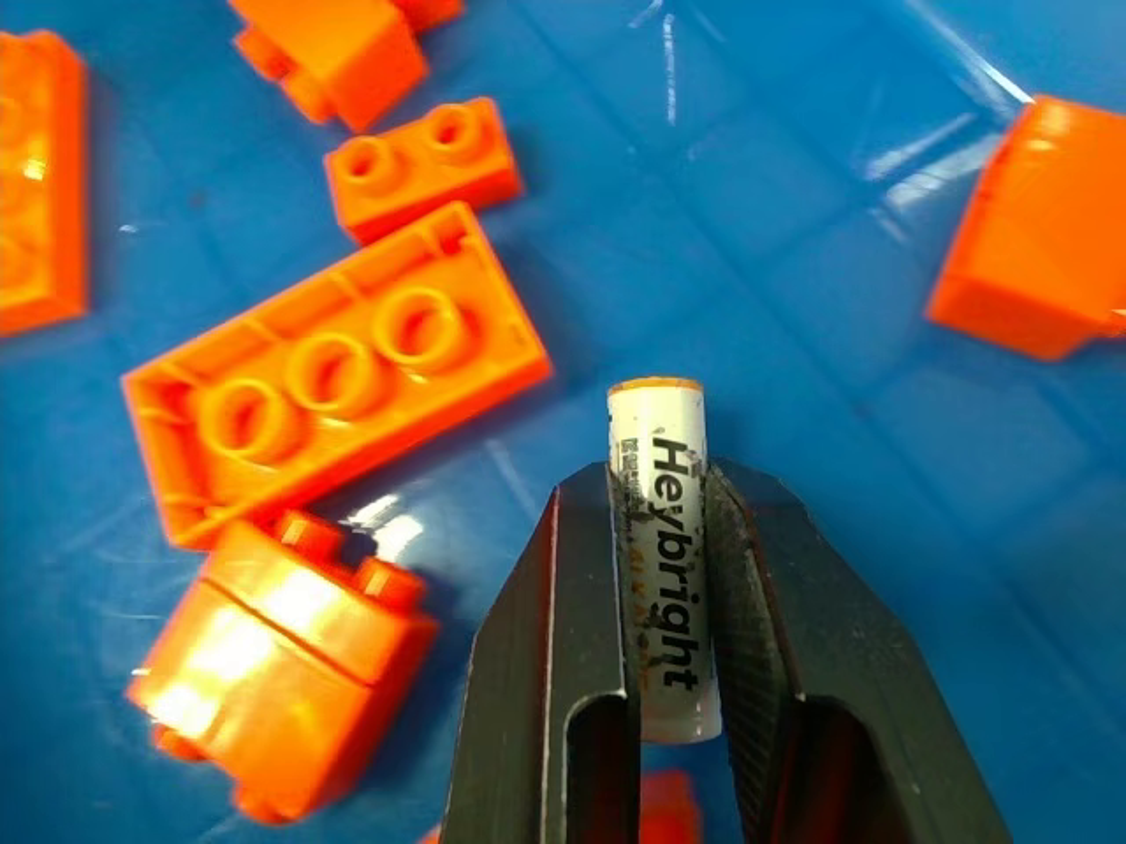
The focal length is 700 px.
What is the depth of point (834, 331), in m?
0.118
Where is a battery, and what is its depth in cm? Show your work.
Position in the image: (660, 530)
Opposite edges: (653, 378), (673, 742)
Size in the image = √((673 - 653)² + (742 - 378)²) = 365 px
Physical size ≈ 4.9 cm
Distance from the camera = focal length · physical size / size in the image = 700 · 4.9 / 365 = 9.4 cm
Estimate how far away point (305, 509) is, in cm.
11.9
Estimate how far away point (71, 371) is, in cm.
13.9
